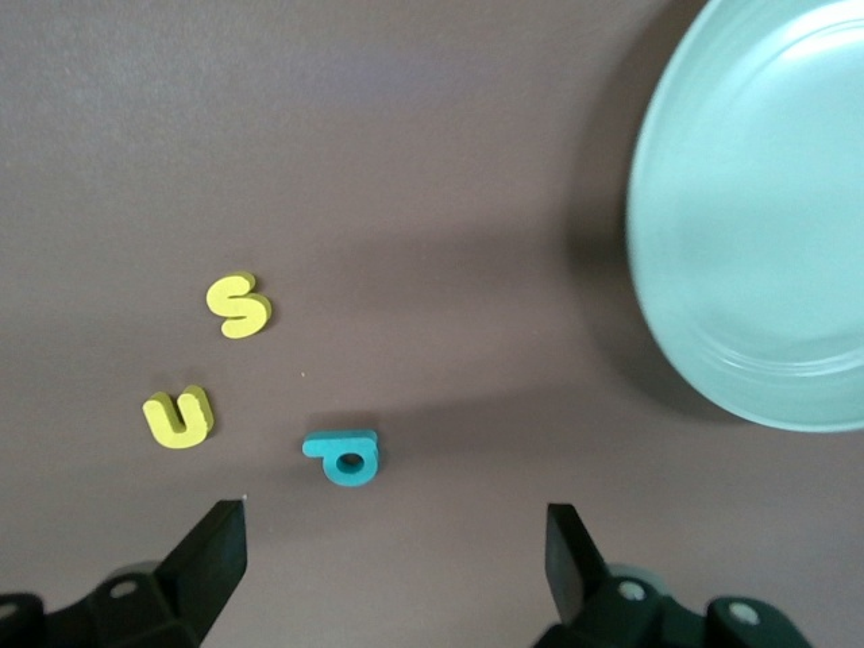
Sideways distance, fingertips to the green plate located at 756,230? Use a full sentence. In the left-right direction, the green plate located at 756,230 is displaced from the claw by 14.4 centimeters right.
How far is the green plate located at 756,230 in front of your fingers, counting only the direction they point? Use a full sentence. Along where the gripper points, the separation between its tips and the green plate located at 756,230 is 5.9 centimeters.
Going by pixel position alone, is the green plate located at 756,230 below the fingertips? No.
